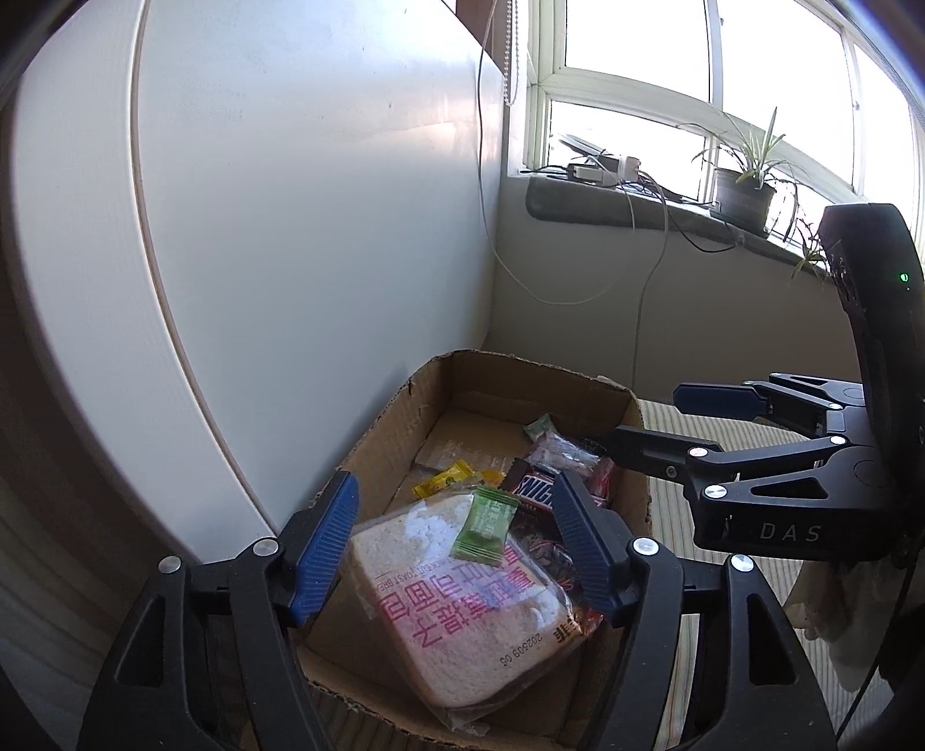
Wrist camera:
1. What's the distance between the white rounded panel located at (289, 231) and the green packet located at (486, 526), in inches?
Around 6.4 in.
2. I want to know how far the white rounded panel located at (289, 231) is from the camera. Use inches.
About 5.0 in from the camera.
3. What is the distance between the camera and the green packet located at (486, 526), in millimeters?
That's 167 mm.
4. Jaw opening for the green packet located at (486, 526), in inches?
My estimate is 0.9 in.
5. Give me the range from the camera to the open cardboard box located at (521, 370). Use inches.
Its depth is about 11.3 in.
